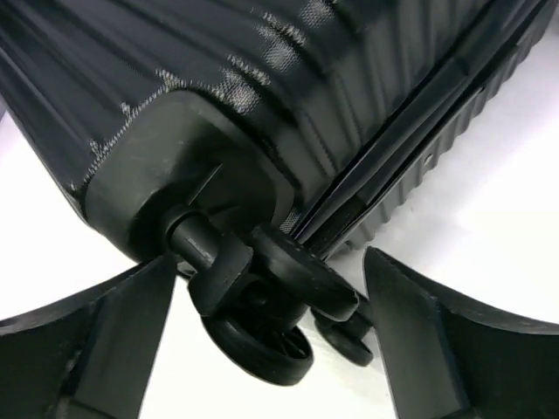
camera depth of the spot at (159,272) (centimetres): 12.8
camera depth of the spot at (497,263) (centimetres): 26.9
camera depth of the spot at (405,346) (centimetres): 10.1
camera depth of the spot at (272,298) (centimetres): 13.3
